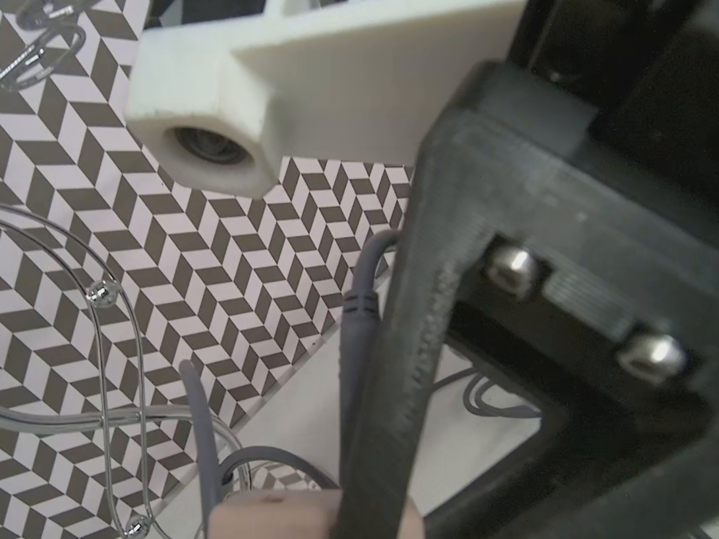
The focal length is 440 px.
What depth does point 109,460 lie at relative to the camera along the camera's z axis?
13.48 inches

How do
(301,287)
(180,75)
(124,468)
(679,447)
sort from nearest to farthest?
(679,447), (180,75), (124,468), (301,287)

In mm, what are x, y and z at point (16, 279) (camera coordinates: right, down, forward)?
(-273, 7, 316)

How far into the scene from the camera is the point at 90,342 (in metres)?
0.36

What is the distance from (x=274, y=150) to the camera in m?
0.12

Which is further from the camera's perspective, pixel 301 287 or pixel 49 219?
pixel 301 287

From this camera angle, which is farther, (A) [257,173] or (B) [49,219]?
(B) [49,219]

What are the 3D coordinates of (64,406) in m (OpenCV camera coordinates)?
(-0.261, 0.114, 0.347)

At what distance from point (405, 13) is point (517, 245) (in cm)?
4.9

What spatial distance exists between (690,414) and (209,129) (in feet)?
0.33

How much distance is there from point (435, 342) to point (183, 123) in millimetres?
76

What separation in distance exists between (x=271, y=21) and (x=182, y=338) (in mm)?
366

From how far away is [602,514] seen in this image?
5.9 cm

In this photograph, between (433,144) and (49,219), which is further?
(49,219)

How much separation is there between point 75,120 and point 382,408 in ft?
1.22

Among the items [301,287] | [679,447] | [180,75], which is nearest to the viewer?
[679,447]

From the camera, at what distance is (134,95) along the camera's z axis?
0.338ft

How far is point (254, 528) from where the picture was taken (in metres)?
0.07

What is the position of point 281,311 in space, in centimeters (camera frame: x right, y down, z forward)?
(-8.6, 4.6, 47.9)

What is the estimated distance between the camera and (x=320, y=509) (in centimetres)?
7.3

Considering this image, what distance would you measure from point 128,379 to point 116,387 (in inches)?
0.49

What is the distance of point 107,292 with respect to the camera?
14.10 inches

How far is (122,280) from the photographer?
1.208 feet
